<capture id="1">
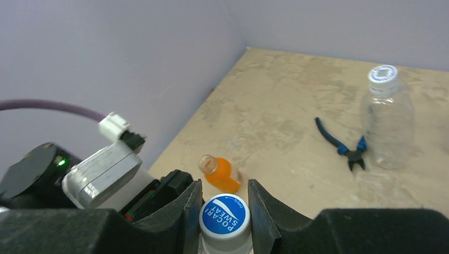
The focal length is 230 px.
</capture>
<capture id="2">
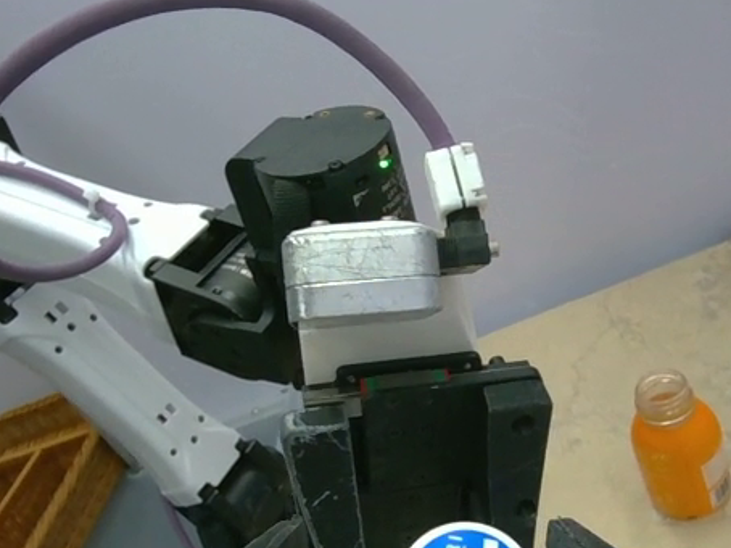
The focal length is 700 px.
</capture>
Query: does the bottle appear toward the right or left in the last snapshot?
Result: Right
